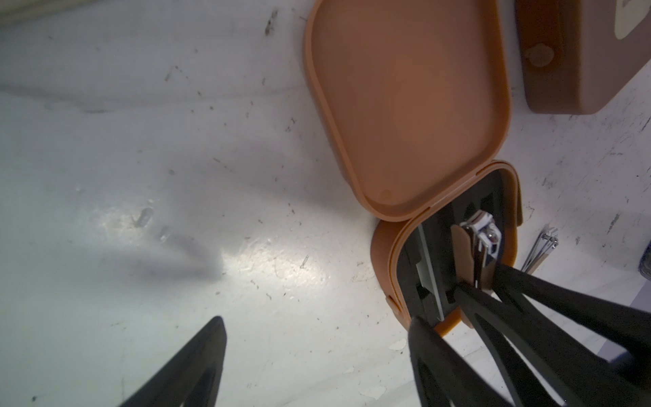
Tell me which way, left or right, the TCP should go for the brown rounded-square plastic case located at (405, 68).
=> right
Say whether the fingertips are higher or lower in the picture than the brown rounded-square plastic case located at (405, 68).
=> lower
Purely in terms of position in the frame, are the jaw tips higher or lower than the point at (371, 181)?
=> lower
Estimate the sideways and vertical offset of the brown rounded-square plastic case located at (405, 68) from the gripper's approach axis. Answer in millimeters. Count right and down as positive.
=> [41, -91]
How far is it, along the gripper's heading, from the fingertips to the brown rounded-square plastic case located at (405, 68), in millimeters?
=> 64
